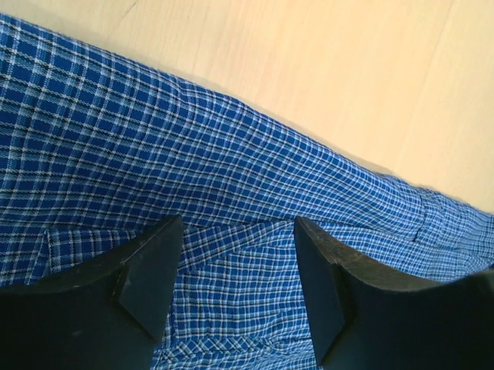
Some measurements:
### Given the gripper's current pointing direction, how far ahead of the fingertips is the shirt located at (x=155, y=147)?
That'd be 0.6 inches.

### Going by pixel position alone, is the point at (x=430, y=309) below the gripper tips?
Yes.

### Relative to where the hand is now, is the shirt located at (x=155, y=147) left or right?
Left, as far as I can tell.

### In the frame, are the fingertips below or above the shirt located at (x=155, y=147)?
The fingertips appear below the shirt located at (x=155, y=147) in the frame.

